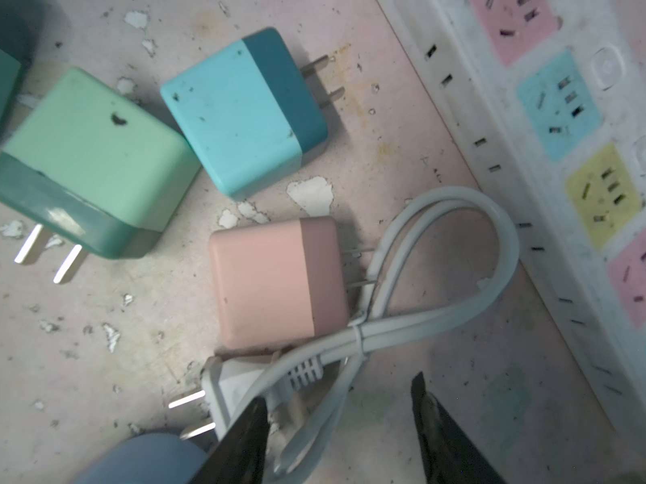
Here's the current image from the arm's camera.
end effector aim correction toward the white power strip at (x=593, y=167) ... Right by 114 mm; up by 65 mm
fingertips to the white plug at (x=217, y=389) ... 46 mm
the white power strip at (x=593, y=167) distance along gripper axis ... 63 mm
